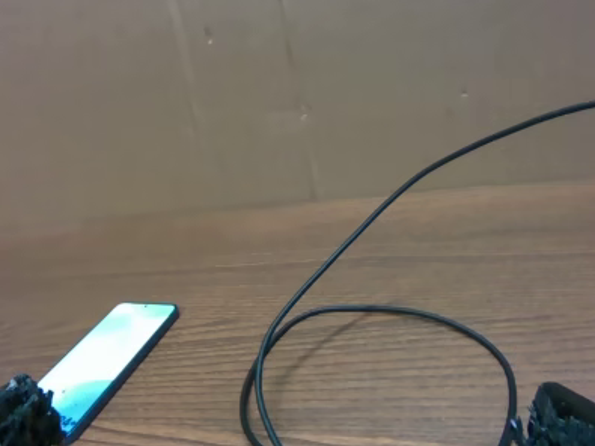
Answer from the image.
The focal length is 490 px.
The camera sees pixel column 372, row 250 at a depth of 50.4 centimetres.
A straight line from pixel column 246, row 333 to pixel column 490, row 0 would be 41.8 centimetres long.
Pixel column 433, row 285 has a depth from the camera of 43.0 centimetres.
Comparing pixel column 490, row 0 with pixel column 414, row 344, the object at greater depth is pixel column 490, row 0.
